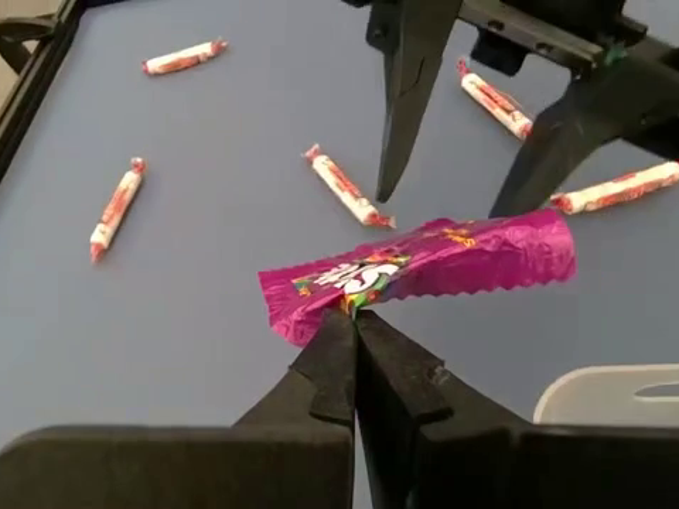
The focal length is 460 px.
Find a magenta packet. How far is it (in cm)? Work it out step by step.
Position in the image: (468, 256)
Opposite edges: (269, 307), (569, 232)
Apparent size = sqrt((569 - 269)^2 + (307 - 232)^2) = 309 px
Actual size: about 7.6 cm
Distance = focal length * actual size / apparent size = 460 * 7.6 / 309 = 11.3 cm
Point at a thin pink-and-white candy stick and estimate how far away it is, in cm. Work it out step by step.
Position in the image: (204, 51)
Opposite edges: (145, 70), (226, 46)
Apparent size = sqrt((226 - 145)^2 + (70 - 46)^2) = 84 px
Actual size: about 7.8 cm
Distance = focal length * actual size / apparent size = 460 * 7.8 / 84 = 42.7 cm
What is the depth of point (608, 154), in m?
0.277
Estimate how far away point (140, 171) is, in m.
0.353
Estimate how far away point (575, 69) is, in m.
0.169
